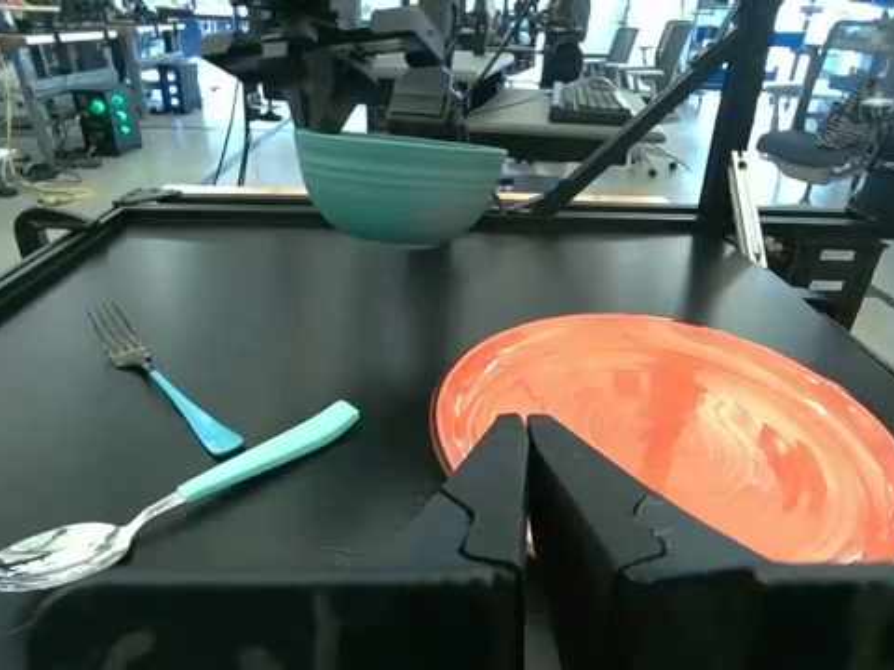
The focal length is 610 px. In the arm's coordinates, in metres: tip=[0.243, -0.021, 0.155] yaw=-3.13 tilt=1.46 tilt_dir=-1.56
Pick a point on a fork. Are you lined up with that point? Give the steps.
Fork: pixel (127, 352)
Spot straight below the gripper: below the picture
Gap right in the picture ≈ -0.265 m
Gap up in the picture ≈ 0.307 m
Picture right, in the arm's axes = (cos(yaw), sin(yaw)) = (cos(-3.13), sin(-3.13)) = (-1.000, -0.012)
Picture up, in the arm's axes = (-sin(yaw), cos(yaw)) = (0.012, -1.000)
Move = gap right × picture right + gap up × picture up = -0.265 × (-1.000, -0.012) + 0.307 × (0.012, -1.000) = (0.269, -0.304) m
Target = tip + move = (0.243, -0.021) + (0.269, -0.304) = (0.512, -0.325) m
Distance to move = √(0.269² + (-0.304)²) = 0.406 m
Lined up (within 0.02 m)? 0.406 ≥ 0.02, so no
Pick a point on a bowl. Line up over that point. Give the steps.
Bowl: pixel (401, 188)
Spot straight below the gripper: below the picture
Gap right in the picture ≈ -0.059 m
Gap up in the picture ≈ 0.302 m
Picture right, in the arm's axes = (cos(yaw), sin(yaw)) = (cos(-3.13), sin(-3.13)) = (-1.000, -0.012)
Picture up, in the arm's axes = (-sin(yaw), cos(yaw)) = (0.012, -1.000)
Move = gap right × picture right + gap up × picture up = -0.059 × (-1.000, -0.012) + 0.302 × (0.012, -1.000) = (0.063, -0.301) m
Target = tip + move = (0.243, -0.021) + (0.063, -0.301) = (0.306, -0.322) m
Distance to move = √(0.063² + (-0.301)²) = 0.308 m
Lined up before the move (within 0.02 m)? 0.308 ≥ 0.02, so no
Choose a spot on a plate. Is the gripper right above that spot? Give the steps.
Plate: pixel (727, 427)
Spot straight below the gripper: below the picture
Gap right in the picture ≈ 0.153 m
Gap up in the picture ≈ 0.225 m
Picture right, in the arm's axes = (cos(yaw), sin(yaw)) = (cos(-3.13), sin(-3.13)) = (-1.000, -0.012)
Picture up, in the arm's axes = (-sin(yaw), cos(yaw)) = (0.012, -1.000)
Move = gap right × picture right + gap up × picture up = 0.153 × (-1.000, -0.012) + 0.225 × (0.012, -1.000) = (-0.150, -0.227) m
Target = tip + move = (0.243, -0.021) + (-0.150, -0.227) = (0.093, -0.248) m
Distance to move = √((-0.150)² + (-0.227)²) = 0.272 m
Lined up (within 0.02 m)? 0.272 ≥ 0.02, so no
